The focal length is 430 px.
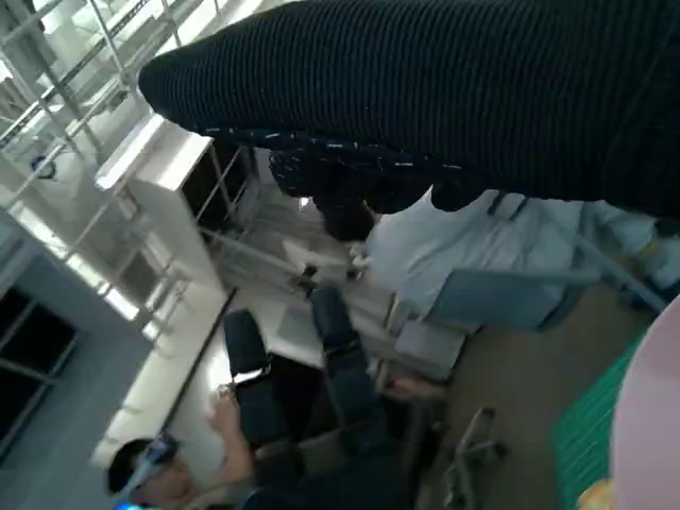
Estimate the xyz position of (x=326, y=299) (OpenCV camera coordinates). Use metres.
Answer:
(-0.006, 0.022, 0.203)

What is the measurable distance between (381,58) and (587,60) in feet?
0.09

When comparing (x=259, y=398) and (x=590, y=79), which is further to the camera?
(x=259, y=398)

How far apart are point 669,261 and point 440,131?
1.44m

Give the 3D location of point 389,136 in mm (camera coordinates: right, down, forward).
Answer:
(8, -18, 66)

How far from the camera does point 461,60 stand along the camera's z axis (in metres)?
0.06

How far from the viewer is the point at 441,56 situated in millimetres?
60

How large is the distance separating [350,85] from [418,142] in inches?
0.53

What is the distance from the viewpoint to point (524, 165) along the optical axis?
0.06 m

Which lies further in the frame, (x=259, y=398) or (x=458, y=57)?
(x=259, y=398)

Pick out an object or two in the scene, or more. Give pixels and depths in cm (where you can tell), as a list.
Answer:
- bowl (650, 436)
- seated person (164, 466)
- glove (446, 96): 6.1 cm

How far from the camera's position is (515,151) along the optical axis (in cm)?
6.1

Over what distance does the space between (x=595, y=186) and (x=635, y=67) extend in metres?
0.02

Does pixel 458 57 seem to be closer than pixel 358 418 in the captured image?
Yes

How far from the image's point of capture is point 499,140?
6.1 centimetres

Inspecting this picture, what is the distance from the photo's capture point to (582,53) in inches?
2.11

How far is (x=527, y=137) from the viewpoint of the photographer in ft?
0.19

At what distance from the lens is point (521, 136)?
0.06 metres
